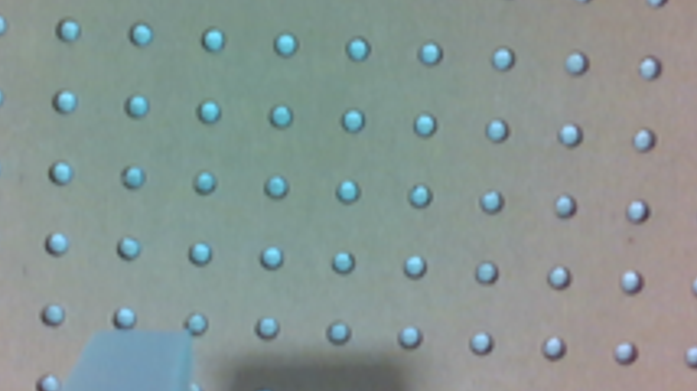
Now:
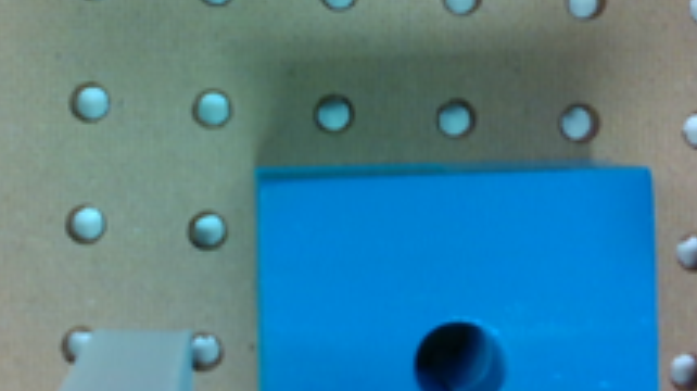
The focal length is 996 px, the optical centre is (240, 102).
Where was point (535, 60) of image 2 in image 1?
[381, 371]
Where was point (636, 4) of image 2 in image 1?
[440, 341]
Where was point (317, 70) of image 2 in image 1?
[254, 373]
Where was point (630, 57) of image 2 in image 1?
[435, 371]
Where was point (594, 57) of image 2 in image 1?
[414, 370]
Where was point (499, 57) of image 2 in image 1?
[360, 369]
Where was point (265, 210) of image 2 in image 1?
out of view
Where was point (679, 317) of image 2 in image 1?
out of view
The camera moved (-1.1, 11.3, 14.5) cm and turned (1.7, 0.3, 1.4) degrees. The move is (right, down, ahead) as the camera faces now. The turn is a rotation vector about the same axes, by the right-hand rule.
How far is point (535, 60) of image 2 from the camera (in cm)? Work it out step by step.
In image 1: (381, 371)
Lens distortion: small
Without the rotation = (381, 371) rotated by (-1.7, -0.3, -1.4) degrees = (384, 399)
Disparity in y = 399 - 60 = 339 px
Pixels from centre = 399 - 102 = 297 px
Depth = (focal length × move down - pixels from centre × move ahead) / disparity = (996 × 11.3 - 297 × 14.5) / 339 = (11254.8 - 4306.5) / 339 = 6948.3 / 339 = 20.5 cm
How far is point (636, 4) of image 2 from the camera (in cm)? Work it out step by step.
In image 1: (440, 341)
Lens distortion: small
Without the rotation = (440, 341) rotated by (-1.7, -0.3, -1.4) degrees = (442, 367)
Disparity in y = 367 - 4 = 363 px
Pixels from centre = 367 - 102 = 265 px
Depth = (focal length × move down - pixels from centre × move ahead) / disparity = (996 × 11.3 - 265 × 14.5) / 363 = (11254.8 - 3842.5) / 363 = 7412.3 / 363 = 20.4 cm
